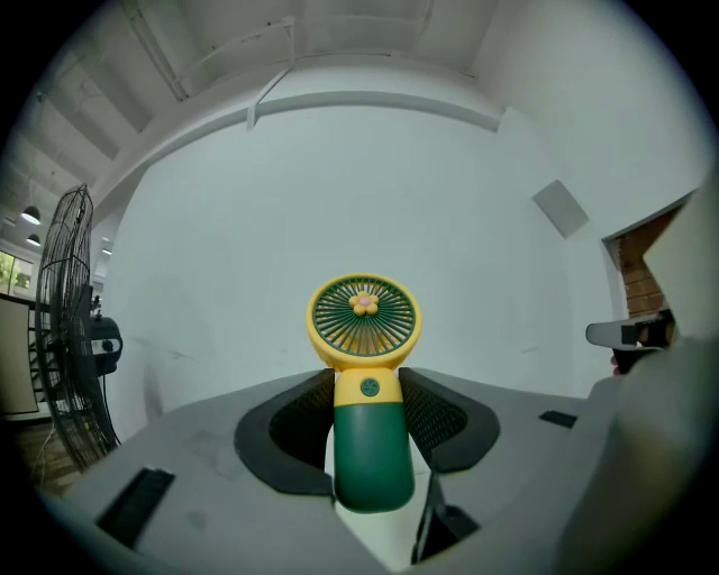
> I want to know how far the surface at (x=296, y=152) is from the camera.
about 46.2 cm
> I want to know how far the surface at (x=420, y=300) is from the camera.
about 37.4 cm
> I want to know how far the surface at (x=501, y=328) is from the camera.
about 36.3 cm
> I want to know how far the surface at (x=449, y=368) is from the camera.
about 34.4 cm
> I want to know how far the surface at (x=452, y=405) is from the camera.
about 6.2 cm
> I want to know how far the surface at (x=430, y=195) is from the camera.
about 43.6 cm
